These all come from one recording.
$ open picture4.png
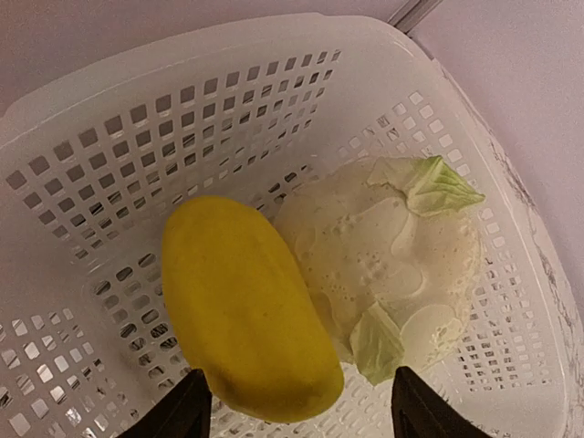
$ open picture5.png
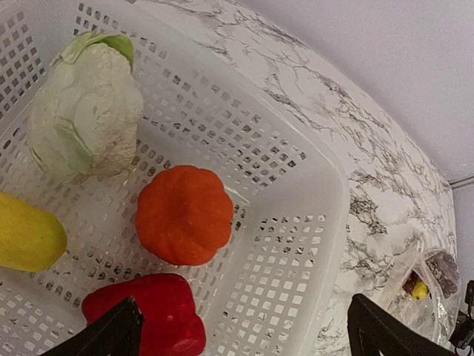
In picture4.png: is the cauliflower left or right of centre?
Right.

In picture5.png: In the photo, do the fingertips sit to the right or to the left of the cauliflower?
Right.

